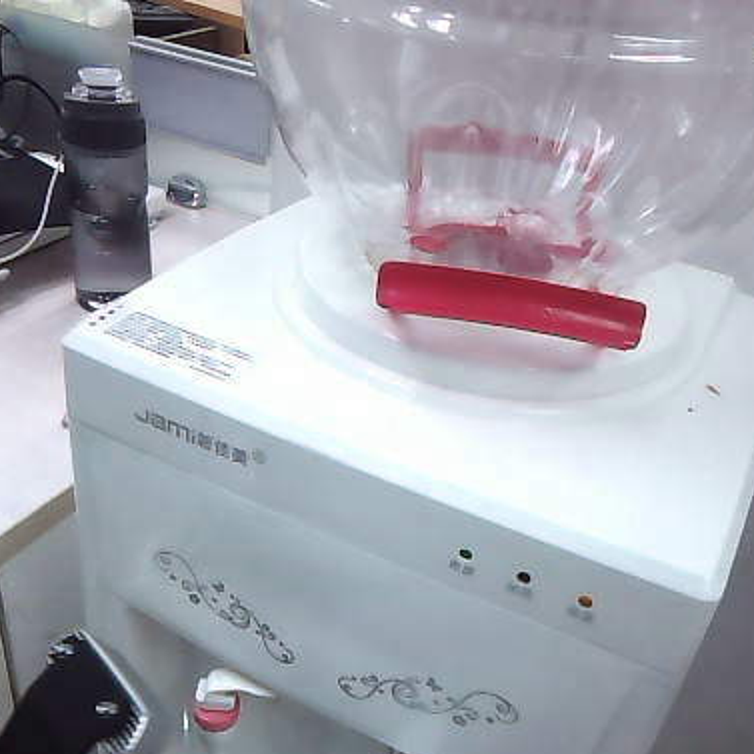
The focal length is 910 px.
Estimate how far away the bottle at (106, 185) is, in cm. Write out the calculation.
Physical span ≈ 6.5 cm
Edge pixels: (71, 187), (147, 184)
Span in pixels = √((147 − 71)² + (187 − 184)²) = 76 px
Distance from the camera = focal length × physical span ÷ span in pixels = 910 × 6.5 ÷ 76 = 77.8 cm
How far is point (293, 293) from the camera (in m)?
0.448
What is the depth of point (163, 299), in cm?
44.3
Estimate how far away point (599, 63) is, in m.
0.301
